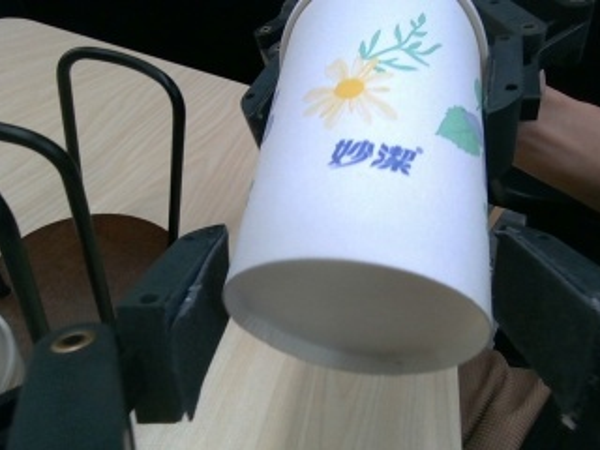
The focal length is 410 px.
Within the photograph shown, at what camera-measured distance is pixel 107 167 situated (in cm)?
34.7

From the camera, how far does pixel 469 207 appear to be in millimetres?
71

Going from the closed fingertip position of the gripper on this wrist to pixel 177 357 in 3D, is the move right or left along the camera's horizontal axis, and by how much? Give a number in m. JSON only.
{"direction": "left", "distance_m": 0.037}

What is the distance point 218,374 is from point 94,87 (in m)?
0.365

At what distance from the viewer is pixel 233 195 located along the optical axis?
1.149 ft

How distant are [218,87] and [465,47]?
45.9 cm

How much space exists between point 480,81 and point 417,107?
4.1 centimetres

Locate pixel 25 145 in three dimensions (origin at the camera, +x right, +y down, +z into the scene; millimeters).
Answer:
(-95, -27, 145)

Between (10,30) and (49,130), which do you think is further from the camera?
(10,30)

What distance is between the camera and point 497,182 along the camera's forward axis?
1.211 feet

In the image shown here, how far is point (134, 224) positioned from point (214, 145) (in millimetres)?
147

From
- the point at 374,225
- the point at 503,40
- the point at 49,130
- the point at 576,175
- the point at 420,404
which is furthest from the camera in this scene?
the point at 49,130

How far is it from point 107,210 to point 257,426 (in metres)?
0.193

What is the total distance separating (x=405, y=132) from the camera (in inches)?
2.83

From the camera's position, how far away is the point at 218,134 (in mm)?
424

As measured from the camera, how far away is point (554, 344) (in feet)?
0.239

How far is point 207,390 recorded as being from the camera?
0.716ft

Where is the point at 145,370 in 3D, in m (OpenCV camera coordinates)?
(-0.026, 0.025, 0.070)

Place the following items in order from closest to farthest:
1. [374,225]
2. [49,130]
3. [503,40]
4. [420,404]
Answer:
[374,225], [503,40], [420,404], [49,130]

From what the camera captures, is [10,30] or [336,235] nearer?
[336,235]

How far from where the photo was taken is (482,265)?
69 mm

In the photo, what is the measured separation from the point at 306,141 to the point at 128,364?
0.049m

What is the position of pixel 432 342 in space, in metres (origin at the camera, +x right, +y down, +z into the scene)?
(0.026, 0.023, 0.078)

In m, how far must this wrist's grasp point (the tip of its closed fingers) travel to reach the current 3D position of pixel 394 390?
0.158

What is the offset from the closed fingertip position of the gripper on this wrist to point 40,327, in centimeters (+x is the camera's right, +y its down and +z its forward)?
(-11.5, 3.2, 4.8)

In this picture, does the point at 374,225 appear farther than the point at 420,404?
No

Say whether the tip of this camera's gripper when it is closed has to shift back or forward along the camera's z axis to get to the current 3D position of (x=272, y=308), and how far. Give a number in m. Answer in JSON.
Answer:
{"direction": "back", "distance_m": 0.032}
